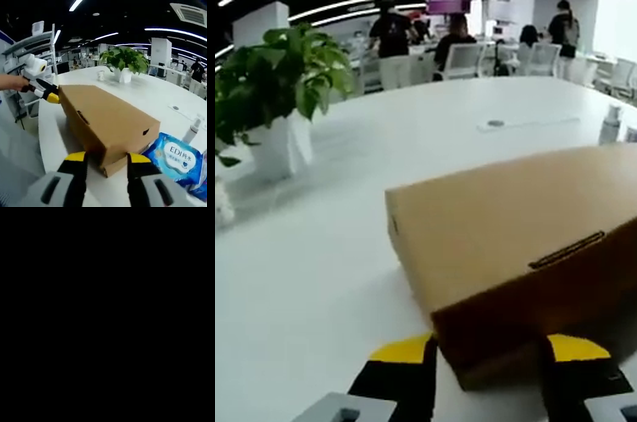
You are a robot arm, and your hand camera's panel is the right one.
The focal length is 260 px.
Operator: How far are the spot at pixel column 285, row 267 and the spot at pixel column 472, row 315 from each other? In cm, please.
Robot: approx 30.1 centimetres
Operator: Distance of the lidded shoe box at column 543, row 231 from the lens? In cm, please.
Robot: 9.9 centimetres, roughly.
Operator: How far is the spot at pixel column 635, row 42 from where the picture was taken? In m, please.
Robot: Close to 2.957 metres.
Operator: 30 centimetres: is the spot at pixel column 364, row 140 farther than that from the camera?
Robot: yep
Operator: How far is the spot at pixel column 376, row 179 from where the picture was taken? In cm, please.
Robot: That's 42.5 centimetres.
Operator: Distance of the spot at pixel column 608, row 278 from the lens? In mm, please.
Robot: Around 96 millimetres.
